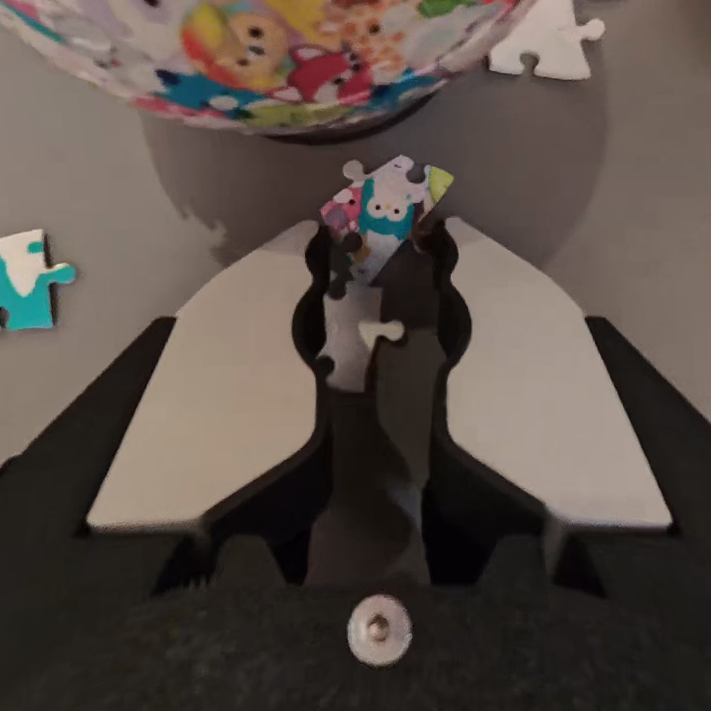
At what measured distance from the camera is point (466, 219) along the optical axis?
0.140m

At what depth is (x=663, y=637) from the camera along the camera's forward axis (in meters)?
0.052

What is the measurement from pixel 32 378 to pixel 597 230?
16.1 centimetres

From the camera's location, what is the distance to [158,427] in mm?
78

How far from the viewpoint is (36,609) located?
62 mm

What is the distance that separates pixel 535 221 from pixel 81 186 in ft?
0.425

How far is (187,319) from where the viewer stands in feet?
0.311

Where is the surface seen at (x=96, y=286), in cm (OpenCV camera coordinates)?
(-7.2, -2.1, 15.1)

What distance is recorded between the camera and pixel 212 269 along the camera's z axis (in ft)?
0.483

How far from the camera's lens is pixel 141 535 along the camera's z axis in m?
0.067

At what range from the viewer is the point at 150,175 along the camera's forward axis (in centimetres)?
14.8

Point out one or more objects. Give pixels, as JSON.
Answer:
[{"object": "black stand", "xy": [336, 135]}]

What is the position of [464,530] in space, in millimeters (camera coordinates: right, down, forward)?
(16, 23, 79)

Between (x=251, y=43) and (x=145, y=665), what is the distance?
68mm

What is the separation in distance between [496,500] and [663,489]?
0.068 ft
